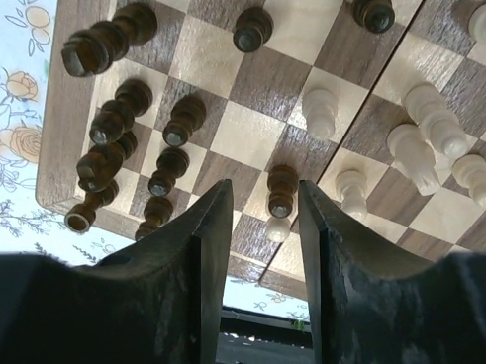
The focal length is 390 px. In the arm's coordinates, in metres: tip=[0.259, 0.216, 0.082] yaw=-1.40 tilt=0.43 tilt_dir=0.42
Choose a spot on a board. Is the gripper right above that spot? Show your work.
Board: pixel (243, 136)
Spot straight below the gripper: (274, 137)
Offset right in the picture ≈ -0.015 m
Offset up in the picture ≈ 0.000 m
Picture right, in the arm's axes = (cos(yaw), sin(yaw)) = (cos(-1.40), sin(-1.40)) = (0.170, -0.985)
Picture up, in the arm's axes = (-sin(yaw), cos(yaw)) = (0.985, 0.170)
Move = offset right * picture right + offset up * picture up = -0.015 * (0.170, -0.985) + 0.000 * (0.985, 0.170) = (-0.003, 0.015) m
Target = tip + move = (0.259, 0.216) + (-0.003, 0.015) = (0.256, 0.231) m
Distance to move = sqrt((-0.003)^2 + 0.015^2) = 0.015 m
Lined up (within 0.02 m)? 0.015 < 0.02, so yes
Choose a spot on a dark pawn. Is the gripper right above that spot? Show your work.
Dark pawn: pixel (282, 184)
Spot straight below the gripper: (274, 137)
Offset right in the picture ≈ 0.005 m
Offset up in the picture ≈ -0.020 m
Picture right, in the arm's axes = (cos(yaw), sin(yaw)) = (cos(-1.40), sin(-1.40)) = (0.170, -0.985)
Picture up, in the arm's axes = (-sin(yaw), cos(yaw)) = (0.985, 0.170)
Move = offset right * picture right + offset up * picture up = 0.005 * (0.170, -0.985) + (-0.020) * (0.985, 0.170) = (-0.019, -0.008) m
Target = tip + move = (0.259, 0.216) + (-0.019, -0.008) = (0.240, 0.208) m
Distance to move = sqrt((-0.019)^2 + (-0.008)^2) = 0.021 m
Lined up (within 0.02 m)? 0.021 >= 0.02, so no
